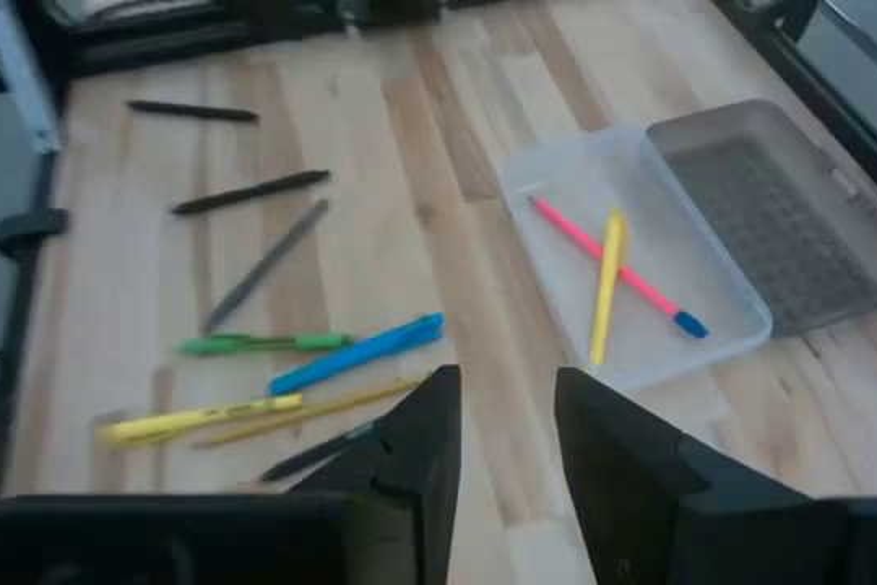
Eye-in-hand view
<question>Is the tool tip left of the pink pen at (643, 288)? (yes/no)</question>
<answer>Yes</answer>
<question>How far forward is the pink pen at (643, 288), measured from the fingertips along where the gripper points? Tell me briefly.</question>
<answer>About 29cm along the axis.</answer>
<question>Give the lateral move that would center the gripper on the yellow pen at (604, 293). Tell me briefly.</question>
<answer>Approximately 10cm right.</answer>
<question>How far forward until the jaws are level with the yellow pen at (604, 293)? Tell me briefly.</question>
<answer>28cm more.</answer>
